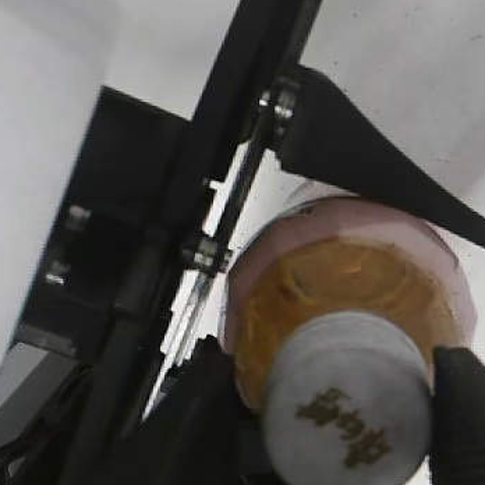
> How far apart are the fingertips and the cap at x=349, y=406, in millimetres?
16 millimetres
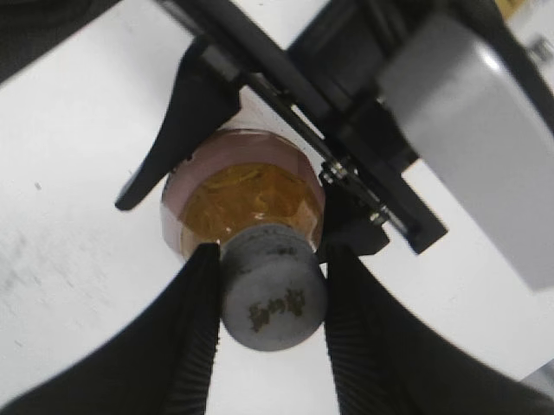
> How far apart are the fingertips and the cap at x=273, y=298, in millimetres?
16 millimetres
